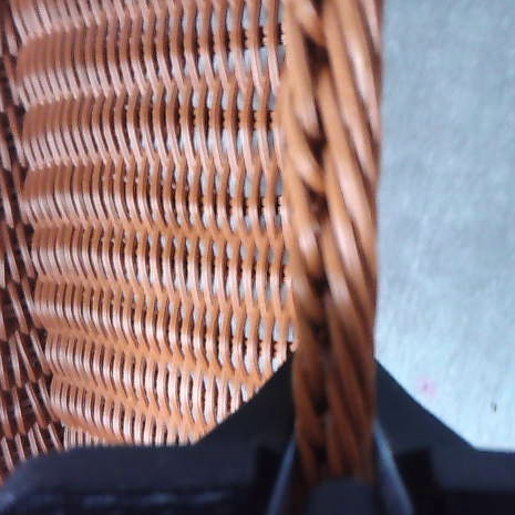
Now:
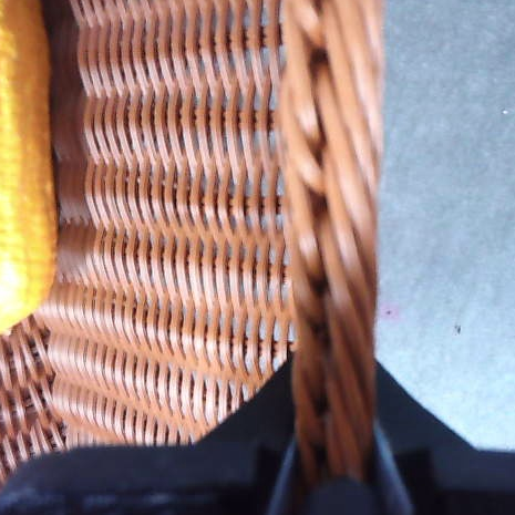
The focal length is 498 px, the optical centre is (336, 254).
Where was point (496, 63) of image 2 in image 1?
out of view
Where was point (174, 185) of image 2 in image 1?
moved
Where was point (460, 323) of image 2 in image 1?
[496, 401]
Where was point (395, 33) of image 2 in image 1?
[424, 134]
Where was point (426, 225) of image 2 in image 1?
[458, 304]
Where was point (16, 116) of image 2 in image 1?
hidden
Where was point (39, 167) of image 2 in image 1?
hidden
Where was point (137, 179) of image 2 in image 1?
moved
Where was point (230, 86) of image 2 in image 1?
moved
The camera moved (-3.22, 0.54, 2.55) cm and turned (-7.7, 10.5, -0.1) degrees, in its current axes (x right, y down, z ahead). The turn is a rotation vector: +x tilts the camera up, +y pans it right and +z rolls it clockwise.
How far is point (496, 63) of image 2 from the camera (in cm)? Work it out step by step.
Same point in image 1: out of view, so can't triangulate
Estimated depth ≈ 25.1 cm
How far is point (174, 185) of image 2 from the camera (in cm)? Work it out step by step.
Same point in image 1: it moved, so can't triangulate
Estimated depth ≈ 18.4 cm
